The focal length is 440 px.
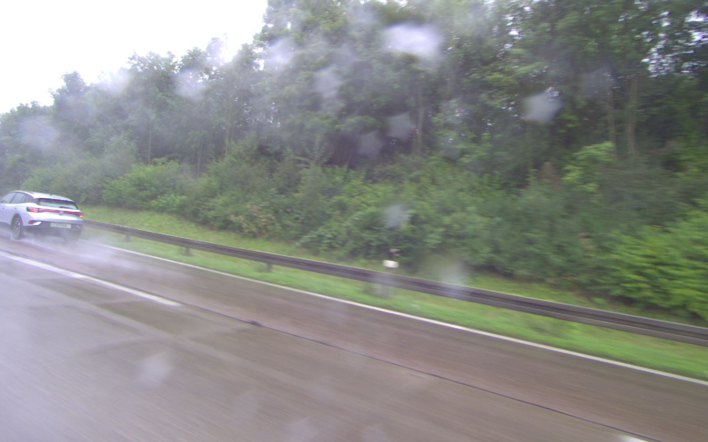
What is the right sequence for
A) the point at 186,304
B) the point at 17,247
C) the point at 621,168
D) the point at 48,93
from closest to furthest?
the point at 186,304, the point at 17,247, the point at 621,168, the point at 48,93

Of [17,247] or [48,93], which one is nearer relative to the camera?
[17,247]

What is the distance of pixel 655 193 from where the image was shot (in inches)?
576

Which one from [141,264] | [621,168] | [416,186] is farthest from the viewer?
[416,186]

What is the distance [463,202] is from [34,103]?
4400cm

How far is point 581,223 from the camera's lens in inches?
545

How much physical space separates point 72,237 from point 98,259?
8.62 ft

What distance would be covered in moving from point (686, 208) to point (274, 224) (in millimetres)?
15563

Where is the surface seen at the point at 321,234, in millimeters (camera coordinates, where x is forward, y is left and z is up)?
(17940, 1336, -533)

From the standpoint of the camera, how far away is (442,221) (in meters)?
15.0

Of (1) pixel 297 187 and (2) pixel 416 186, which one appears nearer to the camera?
(2) pixel 416 186

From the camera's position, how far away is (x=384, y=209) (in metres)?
17.5

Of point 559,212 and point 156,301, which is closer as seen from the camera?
point 156,301

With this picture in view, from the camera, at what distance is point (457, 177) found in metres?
18.1

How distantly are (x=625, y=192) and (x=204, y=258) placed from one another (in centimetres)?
1456

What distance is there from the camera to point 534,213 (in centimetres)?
1374

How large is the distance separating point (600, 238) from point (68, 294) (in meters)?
13.5

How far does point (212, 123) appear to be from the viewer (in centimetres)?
3723

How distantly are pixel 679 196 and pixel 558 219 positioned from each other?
3.81m

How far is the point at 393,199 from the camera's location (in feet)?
59.0

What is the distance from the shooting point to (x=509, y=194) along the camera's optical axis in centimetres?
1925

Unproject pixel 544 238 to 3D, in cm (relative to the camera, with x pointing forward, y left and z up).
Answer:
(1363, -595, -52)

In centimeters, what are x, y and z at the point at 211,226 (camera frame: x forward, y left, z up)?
(2243, 731, -31)
